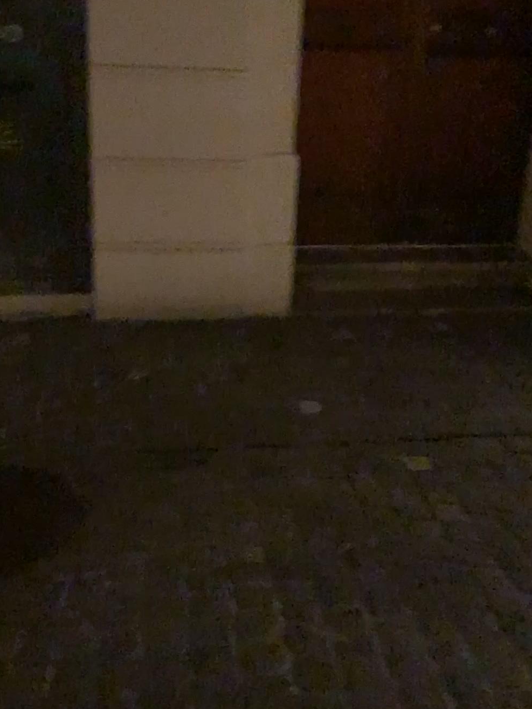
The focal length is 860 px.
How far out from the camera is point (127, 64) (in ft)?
11.7

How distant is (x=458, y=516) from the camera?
2572mm

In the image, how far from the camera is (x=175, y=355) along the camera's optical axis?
3643 millimetres

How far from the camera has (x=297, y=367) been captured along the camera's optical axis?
3.59 meters

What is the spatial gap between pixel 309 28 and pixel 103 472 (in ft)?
8.42

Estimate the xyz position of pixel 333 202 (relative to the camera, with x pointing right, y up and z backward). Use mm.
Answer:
(357, 808, -4565)

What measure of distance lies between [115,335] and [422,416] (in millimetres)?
1404

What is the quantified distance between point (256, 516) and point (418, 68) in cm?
280

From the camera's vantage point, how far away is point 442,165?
4.63 metres

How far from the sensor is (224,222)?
12.8ft

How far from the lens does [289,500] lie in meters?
2.63

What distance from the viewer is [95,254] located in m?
3.83

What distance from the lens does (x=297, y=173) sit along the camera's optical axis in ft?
14.7

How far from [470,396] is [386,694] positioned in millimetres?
1793

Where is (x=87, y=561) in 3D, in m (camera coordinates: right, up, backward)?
(-0.48, -0.55, -2.28)

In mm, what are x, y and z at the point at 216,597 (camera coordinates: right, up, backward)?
(-123, -605, -2143)

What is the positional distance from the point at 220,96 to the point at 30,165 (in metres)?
0.95
